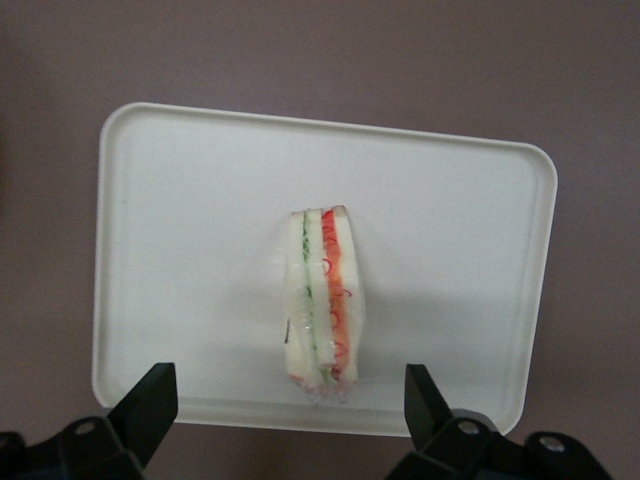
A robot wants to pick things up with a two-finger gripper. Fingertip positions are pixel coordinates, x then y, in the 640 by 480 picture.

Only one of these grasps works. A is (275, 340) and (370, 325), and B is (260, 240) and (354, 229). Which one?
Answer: A

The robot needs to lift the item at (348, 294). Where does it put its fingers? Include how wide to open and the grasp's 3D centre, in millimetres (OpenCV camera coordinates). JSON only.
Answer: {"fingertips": [[272, 298], [376, 297]], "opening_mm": 77, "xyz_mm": [1, 39, 286]}

